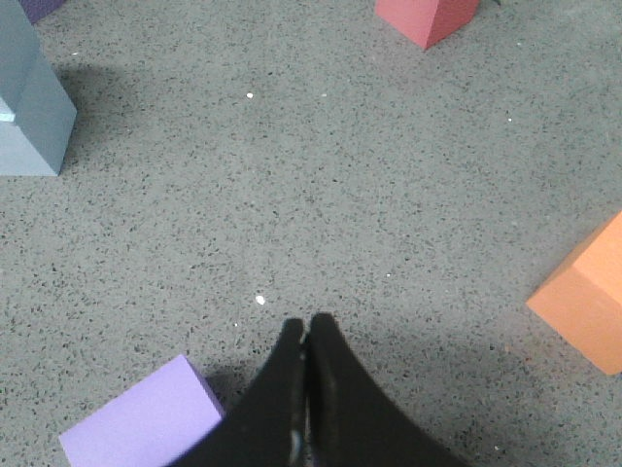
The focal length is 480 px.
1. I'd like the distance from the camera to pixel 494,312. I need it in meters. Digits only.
0.299
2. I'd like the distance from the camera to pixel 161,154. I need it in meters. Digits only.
0.350
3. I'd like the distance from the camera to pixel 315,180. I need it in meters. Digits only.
0.342
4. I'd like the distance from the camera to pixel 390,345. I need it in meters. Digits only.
0.288
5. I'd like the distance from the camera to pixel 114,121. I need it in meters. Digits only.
0.364
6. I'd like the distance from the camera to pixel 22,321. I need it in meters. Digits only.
0.291
